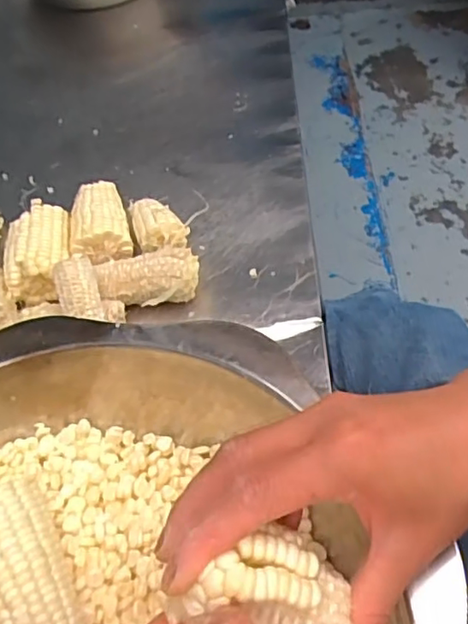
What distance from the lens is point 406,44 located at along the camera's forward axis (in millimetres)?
1783

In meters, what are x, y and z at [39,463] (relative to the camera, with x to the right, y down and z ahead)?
(-0.127, 0.099, 0.403)

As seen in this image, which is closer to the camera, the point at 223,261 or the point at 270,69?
the point at 223,261

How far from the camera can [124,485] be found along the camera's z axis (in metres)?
0.394

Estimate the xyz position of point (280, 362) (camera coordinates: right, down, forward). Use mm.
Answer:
(28, 29, 347)

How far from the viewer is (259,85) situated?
0.682m

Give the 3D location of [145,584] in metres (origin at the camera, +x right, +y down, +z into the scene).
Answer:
(-0.051, 0.157, 0.359)

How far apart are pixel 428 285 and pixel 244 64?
0.727m

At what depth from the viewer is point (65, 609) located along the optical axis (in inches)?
12.82

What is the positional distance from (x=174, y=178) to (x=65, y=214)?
122mm

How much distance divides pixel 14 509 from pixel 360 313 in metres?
0.279

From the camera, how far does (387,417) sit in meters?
0.250

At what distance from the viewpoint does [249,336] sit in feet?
1.186

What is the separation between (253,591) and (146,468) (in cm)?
18.8

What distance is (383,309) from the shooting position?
1.512ft

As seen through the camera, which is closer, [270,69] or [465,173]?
[270,69]

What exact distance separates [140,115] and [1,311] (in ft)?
1.071

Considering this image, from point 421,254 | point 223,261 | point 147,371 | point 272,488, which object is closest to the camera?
point 272,488

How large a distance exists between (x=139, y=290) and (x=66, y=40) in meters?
0.537

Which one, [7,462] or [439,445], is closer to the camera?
[439,445]

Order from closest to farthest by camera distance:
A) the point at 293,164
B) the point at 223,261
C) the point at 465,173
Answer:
1. the point at 223,261
2. the point at 293,164
3. the point at 465,173

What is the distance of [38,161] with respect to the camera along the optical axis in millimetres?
660

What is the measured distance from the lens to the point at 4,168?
2.182 ft
